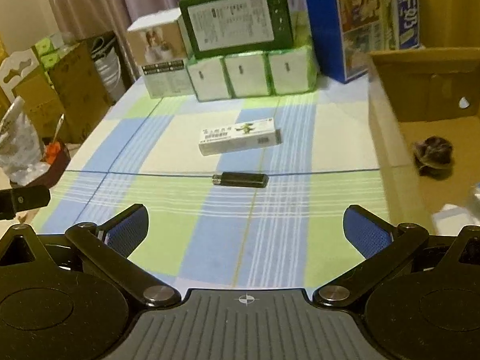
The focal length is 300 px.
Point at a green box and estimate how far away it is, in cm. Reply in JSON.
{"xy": [239, 20], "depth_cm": 51.8}
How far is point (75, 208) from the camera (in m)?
0.451
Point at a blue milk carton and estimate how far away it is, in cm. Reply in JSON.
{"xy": [374, 18], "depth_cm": 53.3}
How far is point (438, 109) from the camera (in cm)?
41.2
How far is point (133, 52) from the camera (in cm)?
63.1
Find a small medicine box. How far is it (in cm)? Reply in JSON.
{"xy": [241, 135], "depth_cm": 47.4}
